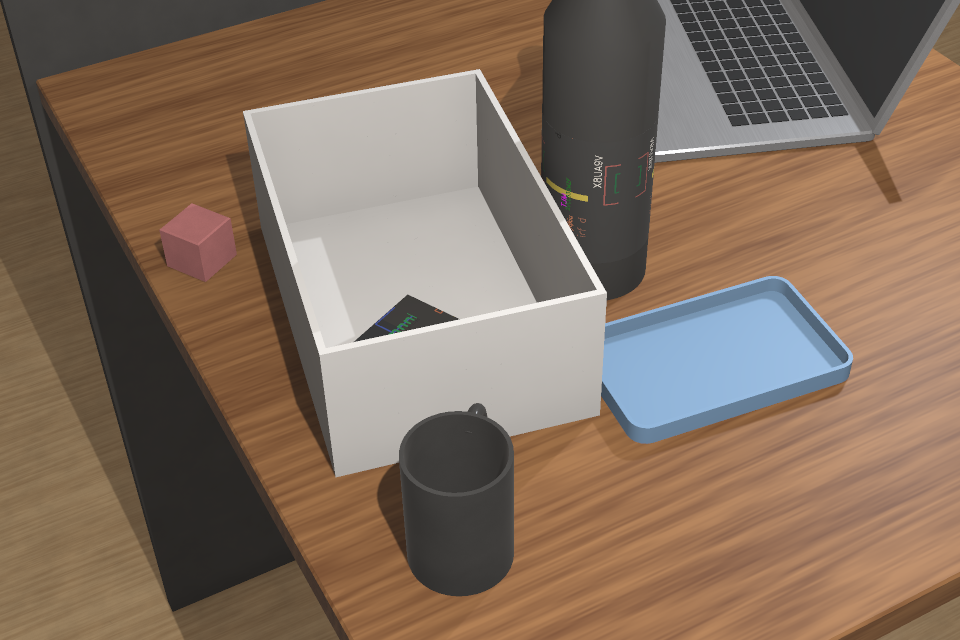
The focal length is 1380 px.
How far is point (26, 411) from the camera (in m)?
2.268
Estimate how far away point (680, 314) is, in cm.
109.7
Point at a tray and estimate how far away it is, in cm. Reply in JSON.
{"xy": [717, 358], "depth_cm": 106.2}
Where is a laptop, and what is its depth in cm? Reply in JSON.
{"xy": [787, 71], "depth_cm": 134.4}
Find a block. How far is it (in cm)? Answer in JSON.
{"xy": [198, 242], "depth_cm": 111.8}
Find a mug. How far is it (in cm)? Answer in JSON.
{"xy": [464, 523], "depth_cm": 85.6}
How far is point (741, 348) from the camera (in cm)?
107.0
